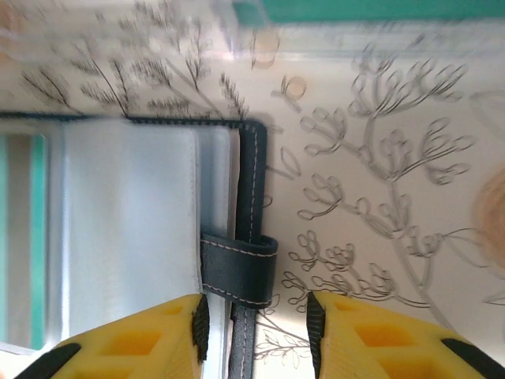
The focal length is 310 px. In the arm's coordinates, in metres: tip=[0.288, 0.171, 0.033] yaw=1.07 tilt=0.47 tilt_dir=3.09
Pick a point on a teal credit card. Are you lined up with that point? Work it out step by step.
Teal credit card: at (24, 151)
Going straight down, the gripper lands at: (262, 298)
Error right in the image ≈ -0.094 m
Error up in the image ≈ 0.051 m
Image right, in the arm's axes = (cos(yaw), sin(yaw)) = (cos(1.07), sin(1.07)) = (0.480, 0.877)
Image up, in the arm's axes = (-sin(yaw), cos(yaw)) = (-0.877, 0.480)
Move = error right × image right + error up × image up = -0.094 × (0.480, 0.877) + 0.051 × (-0.877, 0.480) = (-0.090, -0.058) m
Target = tip + move = (0.288, 0.171) + (-0.090, -0.058) = (0.198, 0.113) m
Length of the move = √((-0.090)² + (-0.058)²) = 0.107 m
Lined up (within 0.02 m)? 0.107 ≥ 0.02, so no
